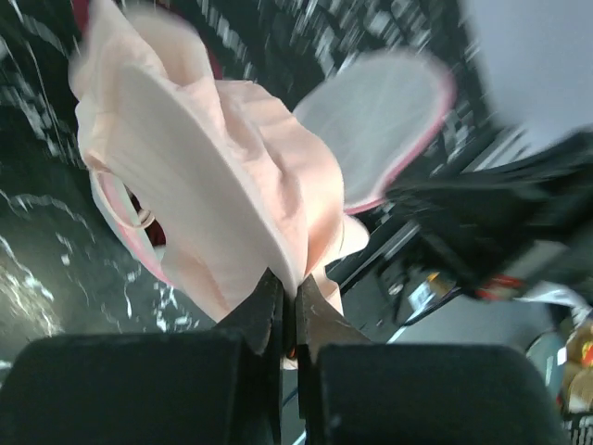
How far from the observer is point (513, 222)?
0.209 meters

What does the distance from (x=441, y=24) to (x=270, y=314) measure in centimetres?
57.9

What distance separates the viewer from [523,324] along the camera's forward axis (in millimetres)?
755

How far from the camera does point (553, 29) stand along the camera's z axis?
52.2cm

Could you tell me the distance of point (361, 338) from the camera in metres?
0.076

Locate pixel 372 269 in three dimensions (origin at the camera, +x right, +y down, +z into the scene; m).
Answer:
(0.105, 0.061, 0.510)

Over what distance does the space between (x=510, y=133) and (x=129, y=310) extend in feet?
2.211

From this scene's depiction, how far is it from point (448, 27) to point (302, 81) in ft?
0.910

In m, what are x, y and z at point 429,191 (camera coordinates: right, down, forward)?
(0.085, -0.022, 0.232)

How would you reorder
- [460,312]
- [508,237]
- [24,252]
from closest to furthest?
[508,237] < [24,252] < [460,312]

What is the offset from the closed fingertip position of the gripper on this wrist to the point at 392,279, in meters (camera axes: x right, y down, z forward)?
(0.140, 0.059, 0.379)

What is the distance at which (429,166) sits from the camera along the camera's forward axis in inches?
21.61

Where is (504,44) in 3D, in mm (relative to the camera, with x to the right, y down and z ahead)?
(333, -293, 575)

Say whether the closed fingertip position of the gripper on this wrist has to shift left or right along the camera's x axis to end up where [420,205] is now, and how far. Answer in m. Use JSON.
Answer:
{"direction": "right", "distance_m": 0.083}

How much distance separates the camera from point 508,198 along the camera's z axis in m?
0.206

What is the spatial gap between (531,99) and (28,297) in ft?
2.454

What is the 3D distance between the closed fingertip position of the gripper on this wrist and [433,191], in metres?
0.127

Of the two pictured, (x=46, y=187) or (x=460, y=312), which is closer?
(x=46, y=187)

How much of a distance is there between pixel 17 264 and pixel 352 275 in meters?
0.376

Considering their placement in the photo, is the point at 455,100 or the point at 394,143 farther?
the point at 455,100

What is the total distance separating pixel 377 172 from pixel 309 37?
244 millimetres

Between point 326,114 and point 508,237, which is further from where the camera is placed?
point 326,114

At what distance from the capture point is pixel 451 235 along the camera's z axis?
234mm

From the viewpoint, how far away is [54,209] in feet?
1.021

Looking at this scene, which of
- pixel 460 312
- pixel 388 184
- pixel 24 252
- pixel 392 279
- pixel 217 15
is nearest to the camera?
pixel 388 184

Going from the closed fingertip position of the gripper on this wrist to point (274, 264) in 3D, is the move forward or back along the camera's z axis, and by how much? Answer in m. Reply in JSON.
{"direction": "back", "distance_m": 0.026}

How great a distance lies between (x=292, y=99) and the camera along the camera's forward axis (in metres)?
0.415
